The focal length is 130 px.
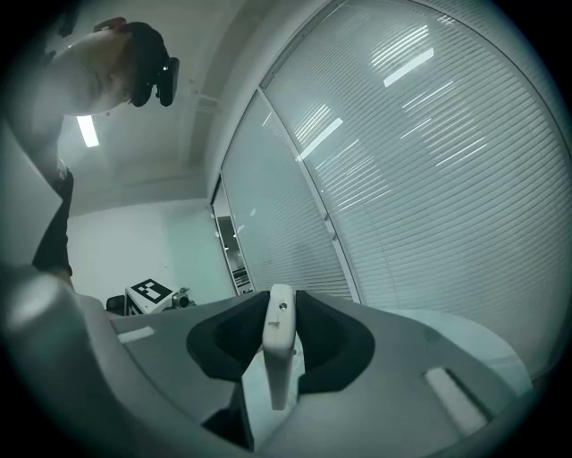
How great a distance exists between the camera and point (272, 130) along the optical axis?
30.94 inches

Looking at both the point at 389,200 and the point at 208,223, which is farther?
the point at 208,223

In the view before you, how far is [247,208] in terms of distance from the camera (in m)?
1.178

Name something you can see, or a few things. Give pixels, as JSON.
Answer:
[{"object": "white remote", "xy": [280, 344]}]

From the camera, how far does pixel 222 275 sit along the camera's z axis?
197.4 centimetres

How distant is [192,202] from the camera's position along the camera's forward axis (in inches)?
81.96

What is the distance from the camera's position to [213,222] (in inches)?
85.83

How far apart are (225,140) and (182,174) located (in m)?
1.505

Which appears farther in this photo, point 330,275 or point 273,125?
point 273,125

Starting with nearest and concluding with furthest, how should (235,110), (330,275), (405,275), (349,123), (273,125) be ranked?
(405,275) < (349,123) < (330,275) < (273,125) < (235,110)

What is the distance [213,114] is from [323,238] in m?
2.399

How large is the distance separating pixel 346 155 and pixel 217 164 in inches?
66.23

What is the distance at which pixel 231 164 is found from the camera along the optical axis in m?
1.324

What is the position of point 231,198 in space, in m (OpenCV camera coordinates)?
(-0.589, -0.312, 1.399)

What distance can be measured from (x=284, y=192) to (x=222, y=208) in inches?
77.04

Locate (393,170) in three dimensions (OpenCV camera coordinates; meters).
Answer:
(0.378, -0.198, 0.381)

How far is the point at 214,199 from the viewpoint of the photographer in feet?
7.108

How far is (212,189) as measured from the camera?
1934 mm
